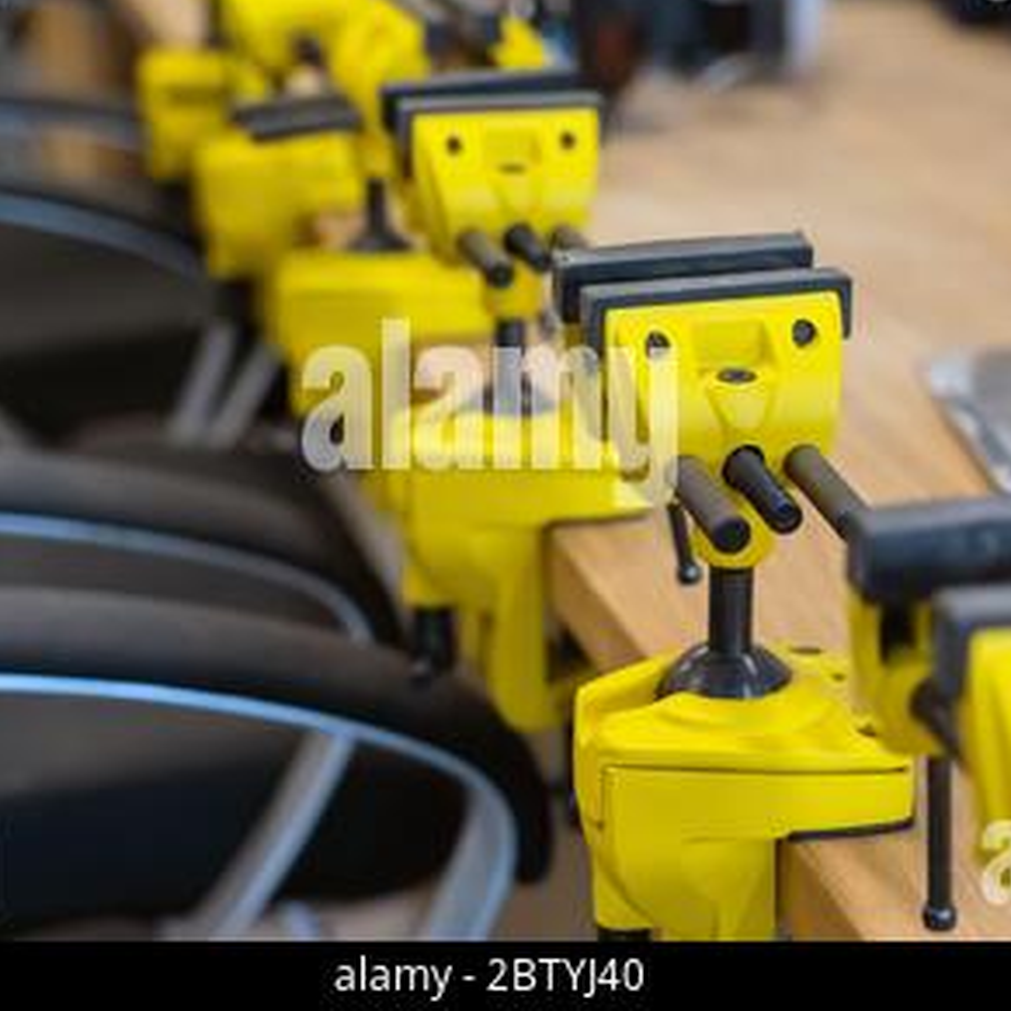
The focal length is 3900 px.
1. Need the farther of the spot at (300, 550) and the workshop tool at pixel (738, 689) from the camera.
The spot at (300, 550) is deeper.
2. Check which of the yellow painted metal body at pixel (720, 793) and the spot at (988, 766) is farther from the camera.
The yellow painted metal body at pixel (720, 793) is the farther one.
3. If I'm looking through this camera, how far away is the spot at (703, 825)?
Estimated at 1.024 m.
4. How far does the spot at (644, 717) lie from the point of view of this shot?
Roughly 1.034 m from the viewpoint.
